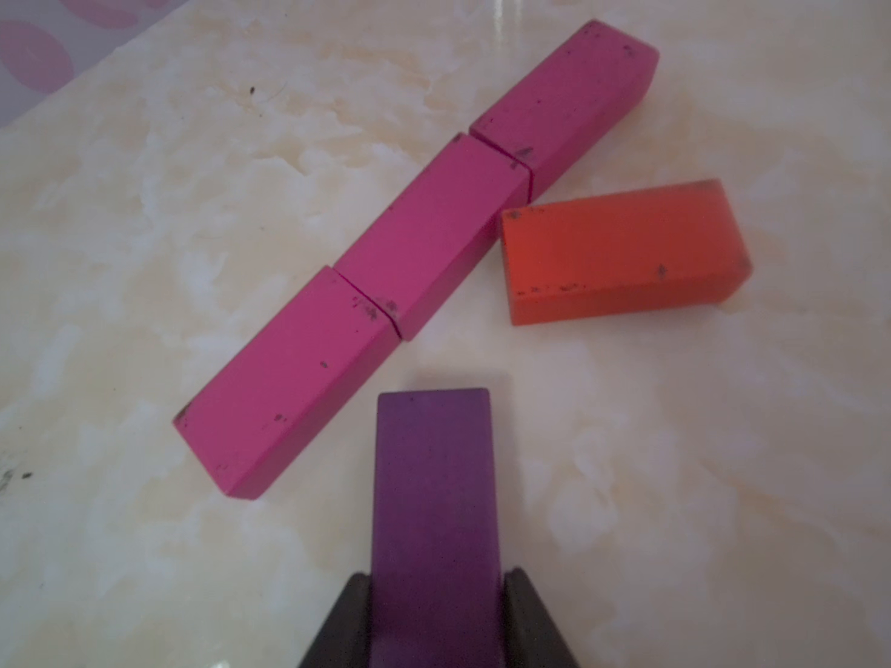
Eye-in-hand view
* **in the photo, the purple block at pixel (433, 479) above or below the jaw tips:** above
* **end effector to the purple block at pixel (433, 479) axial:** 0.01 metres
